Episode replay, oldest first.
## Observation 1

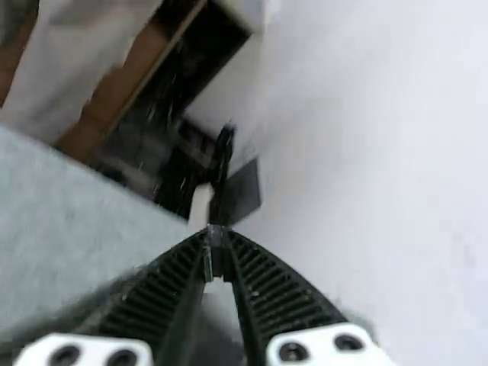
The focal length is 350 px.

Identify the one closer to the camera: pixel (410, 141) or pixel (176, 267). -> Pixel (176, 267).
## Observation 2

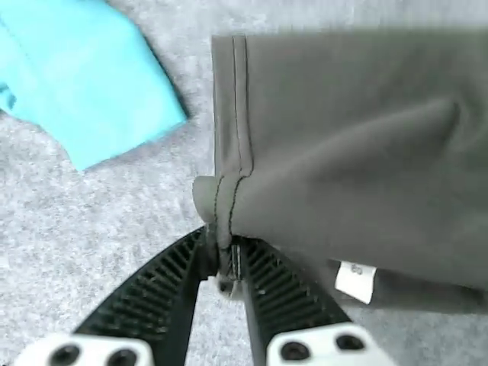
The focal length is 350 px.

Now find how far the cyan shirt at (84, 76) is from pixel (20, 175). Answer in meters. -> 0.073 m.
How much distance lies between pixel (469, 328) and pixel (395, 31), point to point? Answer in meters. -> 0.171 m.
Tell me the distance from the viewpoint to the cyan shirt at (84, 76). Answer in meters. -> 0.183 m.
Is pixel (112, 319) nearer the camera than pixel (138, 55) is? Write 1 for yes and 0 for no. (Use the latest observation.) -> 1
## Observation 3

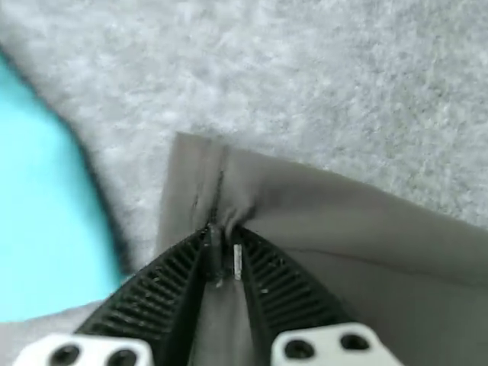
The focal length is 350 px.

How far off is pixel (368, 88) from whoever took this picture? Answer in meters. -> 0.130 m.
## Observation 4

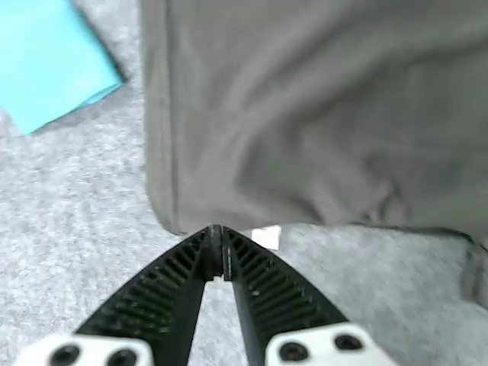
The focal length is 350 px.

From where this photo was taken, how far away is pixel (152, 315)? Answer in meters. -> 0.085 m.
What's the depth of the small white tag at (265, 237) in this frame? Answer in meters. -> 0.221 m.
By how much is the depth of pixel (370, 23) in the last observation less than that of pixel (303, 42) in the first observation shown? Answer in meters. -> 0.849 m.
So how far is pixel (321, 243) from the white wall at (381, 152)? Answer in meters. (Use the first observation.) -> 0.244 m.
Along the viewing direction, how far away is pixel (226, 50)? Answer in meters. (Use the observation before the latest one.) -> 0.128 m.
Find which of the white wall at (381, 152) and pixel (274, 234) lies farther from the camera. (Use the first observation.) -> Pixel (274, 234).
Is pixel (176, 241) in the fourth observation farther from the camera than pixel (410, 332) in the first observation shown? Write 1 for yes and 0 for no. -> 0
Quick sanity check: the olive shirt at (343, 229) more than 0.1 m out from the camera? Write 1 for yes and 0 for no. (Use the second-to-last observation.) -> 1
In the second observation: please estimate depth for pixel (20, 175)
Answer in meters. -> 0.204 m.
